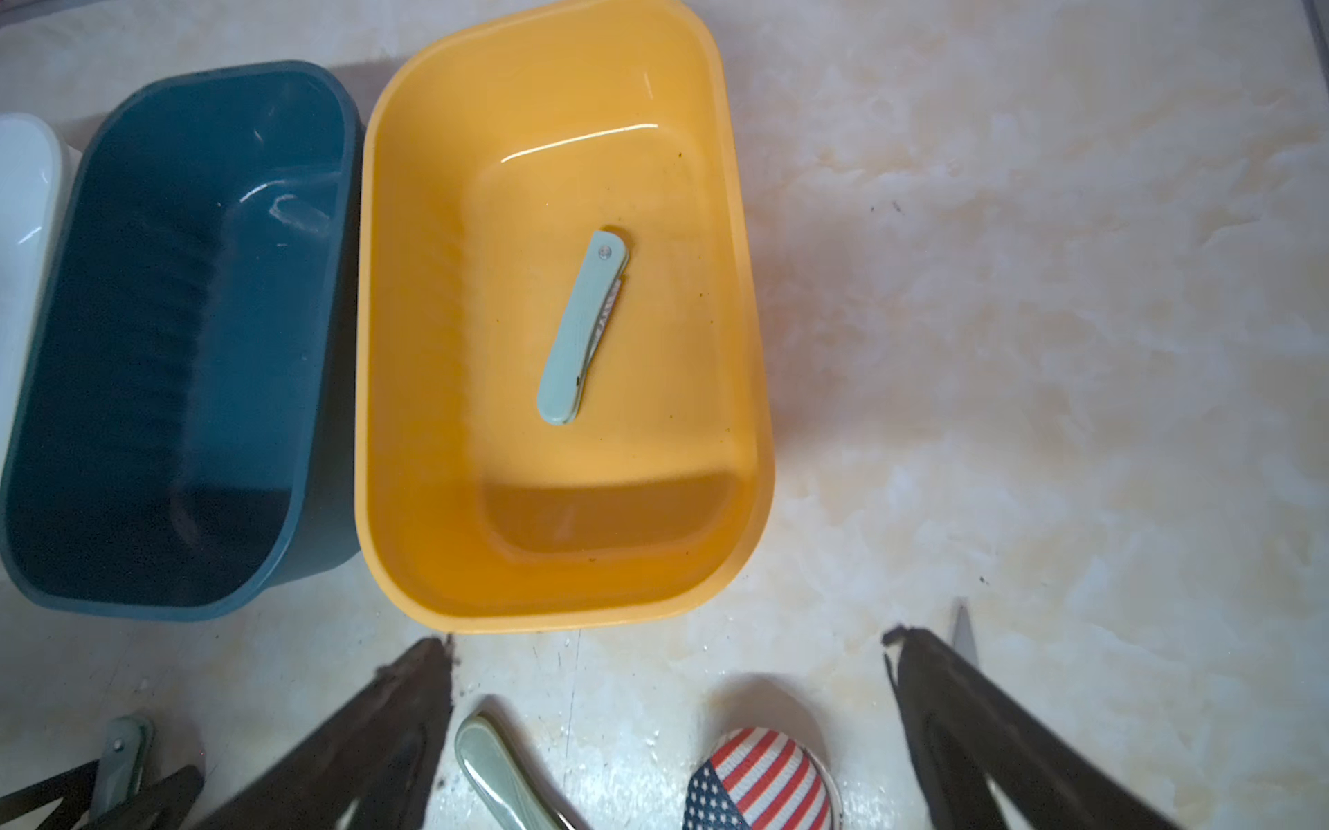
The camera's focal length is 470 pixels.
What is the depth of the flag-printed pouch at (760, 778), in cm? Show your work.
Actual span ≈ 5.5 cm
Edge pixels: (691, 778), (830, 778)
Span in pixels = 830 − 691 = 139 px
Depth = focal length × actual span ÷ span in pixels = 470 × 5.5 ÷ 139 = 18.6 cm
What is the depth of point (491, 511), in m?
0.243
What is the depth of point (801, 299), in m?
0.237
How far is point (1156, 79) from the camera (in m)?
0.228
